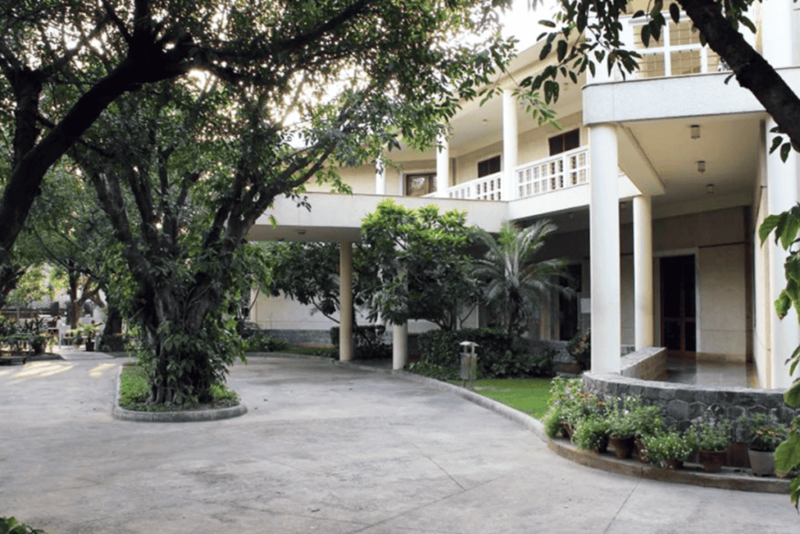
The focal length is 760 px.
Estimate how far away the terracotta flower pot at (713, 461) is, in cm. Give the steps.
Edges: (697, 453), (726, 453)
Actual size ≈ 29.2 cm
Size in pixels = 726 - 697 = 29 px
Distance from the camera = focal length × actual size / size in pixels = 760 × 29.2 / 29 = 765.2 cm
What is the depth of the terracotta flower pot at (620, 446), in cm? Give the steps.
Edges: (609, 445), (633, 445)
Actual size ≈ 27.2 cm
Size in pixels = 633 - 609 = 24 px
Distance from the camera = focal length × actual size / size in pixels = 760 × 27.2 / 24 = 861.3 cm
